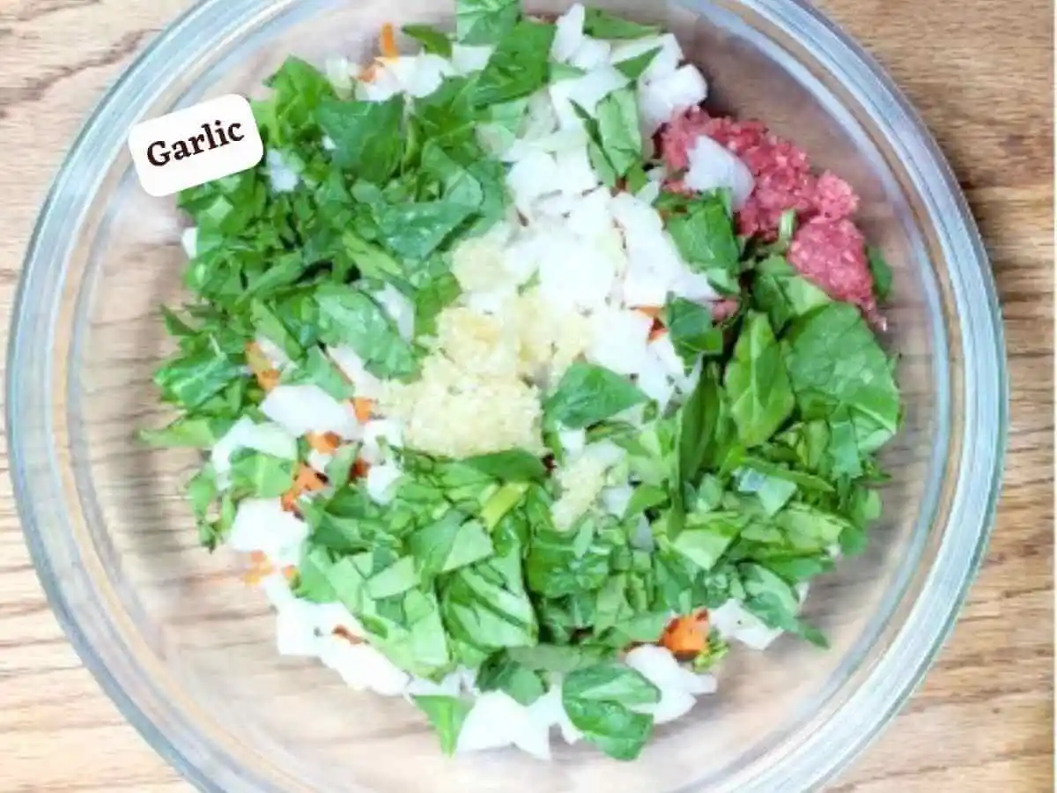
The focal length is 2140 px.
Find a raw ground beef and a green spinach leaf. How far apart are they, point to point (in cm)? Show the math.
Raw ground beef: pixel (782, 192), depth ≈ 55.6 cm
Green spinach leaf: pixel (842, 372), depth ≈ 54.7 cm
Gap in the image plane ≈ 4.9 cm
Depth gap = 55.6 − 54.7 = 0.9 cm
Total distance = √(gap in the image plane² + depth gap²) = √(4.9² + 0.9²) = 5.0 cm
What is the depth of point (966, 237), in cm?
56.5
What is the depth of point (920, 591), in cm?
57.3
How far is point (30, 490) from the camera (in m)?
0.563
